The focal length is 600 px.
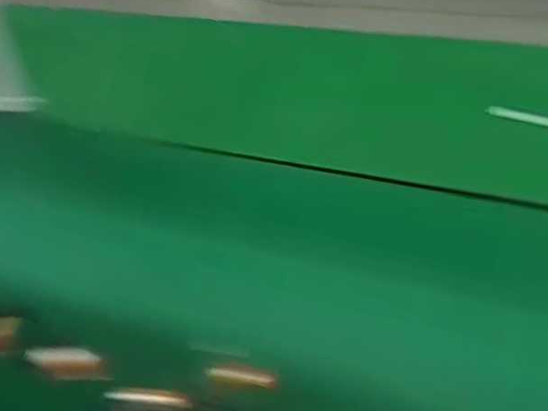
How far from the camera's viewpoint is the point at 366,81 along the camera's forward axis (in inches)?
31.35

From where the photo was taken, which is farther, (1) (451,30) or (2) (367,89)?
(1) (451,30)

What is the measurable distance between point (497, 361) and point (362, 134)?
1.049 feet

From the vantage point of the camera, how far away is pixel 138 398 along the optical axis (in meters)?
0.430

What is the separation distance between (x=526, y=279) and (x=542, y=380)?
11.4cm

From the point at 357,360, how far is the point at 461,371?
0.394ft

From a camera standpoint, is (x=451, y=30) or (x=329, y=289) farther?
(x=451, y=30)

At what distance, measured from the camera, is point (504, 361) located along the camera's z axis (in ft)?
2.416

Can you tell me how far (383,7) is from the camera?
8.470 feet

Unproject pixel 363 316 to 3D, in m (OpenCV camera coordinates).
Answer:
(0.112, 0.140, 0.777)

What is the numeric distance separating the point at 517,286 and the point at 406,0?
6.781 ft

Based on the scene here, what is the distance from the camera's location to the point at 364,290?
78.2cm

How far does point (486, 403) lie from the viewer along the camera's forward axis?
2.390 feet

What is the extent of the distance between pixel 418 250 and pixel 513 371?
173mm

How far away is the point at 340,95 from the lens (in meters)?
0.794

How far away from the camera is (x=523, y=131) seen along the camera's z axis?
791 mm

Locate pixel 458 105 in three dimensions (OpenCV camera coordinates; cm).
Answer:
(23.6, -12.9, 80.1)

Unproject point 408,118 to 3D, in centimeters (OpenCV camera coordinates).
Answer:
(17.5, -11.4, 80.7)

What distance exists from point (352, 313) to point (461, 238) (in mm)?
166

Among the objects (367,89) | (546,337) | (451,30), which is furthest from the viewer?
(451,30)

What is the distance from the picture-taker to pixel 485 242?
2.529 feet

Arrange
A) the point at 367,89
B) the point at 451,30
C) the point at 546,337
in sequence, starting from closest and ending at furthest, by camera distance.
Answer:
1. the point at 546,337
2. the point at 367,89
3. the point at 451,30
